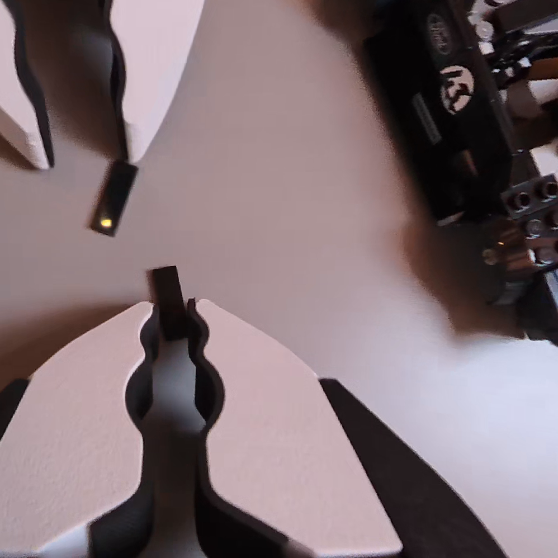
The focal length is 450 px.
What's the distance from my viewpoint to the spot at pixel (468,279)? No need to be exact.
~17 cm

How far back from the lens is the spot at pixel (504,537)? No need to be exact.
~16 cm

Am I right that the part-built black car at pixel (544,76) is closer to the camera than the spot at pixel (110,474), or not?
no

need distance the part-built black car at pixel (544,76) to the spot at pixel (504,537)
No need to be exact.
~14 cm

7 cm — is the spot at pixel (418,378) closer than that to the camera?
no

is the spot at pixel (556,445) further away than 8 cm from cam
yes

